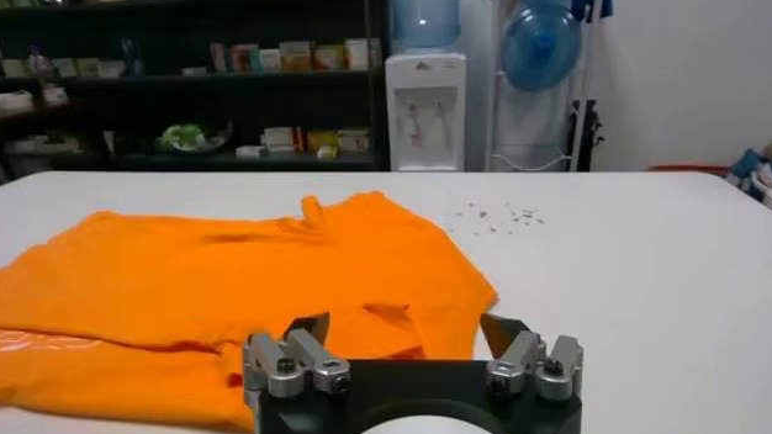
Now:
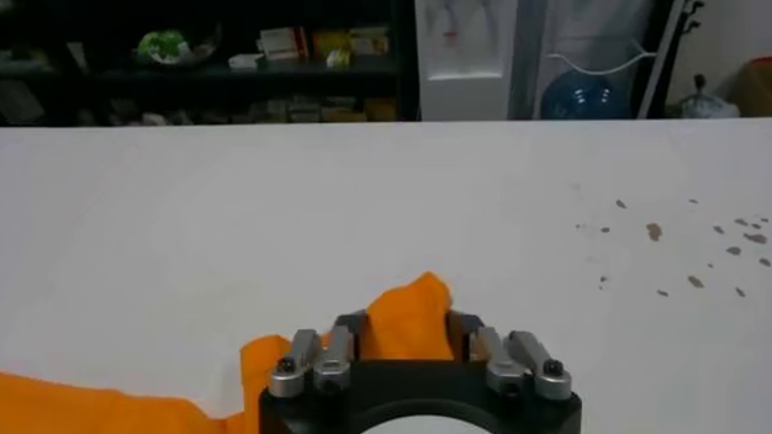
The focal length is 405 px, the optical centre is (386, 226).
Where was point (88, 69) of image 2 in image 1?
[114, 153]
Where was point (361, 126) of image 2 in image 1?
[338, 173]
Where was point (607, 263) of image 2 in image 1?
[453, 224]
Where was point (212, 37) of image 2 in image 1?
[224, 131]
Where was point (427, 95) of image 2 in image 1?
hidden
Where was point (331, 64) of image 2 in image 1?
[320, 156]
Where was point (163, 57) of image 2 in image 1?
[181, 145]
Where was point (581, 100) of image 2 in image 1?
hidden
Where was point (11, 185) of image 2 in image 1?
[116, 198]
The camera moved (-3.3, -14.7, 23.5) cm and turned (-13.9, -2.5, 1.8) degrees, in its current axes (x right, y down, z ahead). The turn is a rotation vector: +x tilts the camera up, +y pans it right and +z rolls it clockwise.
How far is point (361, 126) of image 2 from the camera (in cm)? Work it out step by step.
Match in image 1: (338, 173)
Lens distortion: small
Corrected for the turn = (338, 173) rotated by (13.9, 2.5, -1.8) degrees = (350, 70)
Disparity in y = 70 - 126 = -56 px
Pixels from centre = 70 - 226 = -156 px
Depth = (focal length * move down - pixels from centre * move ahead) / disparity = (405 * (-14.7) - (-156) * 23.5) / (-56) = (-5953.5 - (-3666)) / (-56) = -2287.5 / (-56) = 40.8 cm
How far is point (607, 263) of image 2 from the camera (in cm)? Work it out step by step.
Match in image 1: (453, 224)
Lens distortion: small
Corrected for the turn = (453, 224) rotated by (13.9, 2.5, -1.8) degrees = (472, 121)
Disparity in y = 121 - 263 = -142 px
Pixels from centre = 121 - 226 = -105 px
Depth = (focal length * move down - pixels from centre * move ahead) / disparity = (405 * (-14.7) - (-105) * 23.5) / (-142) = (-5953.5 - (-2467.5)) / (-142) = -3486 / (-142) = 24.5 cm
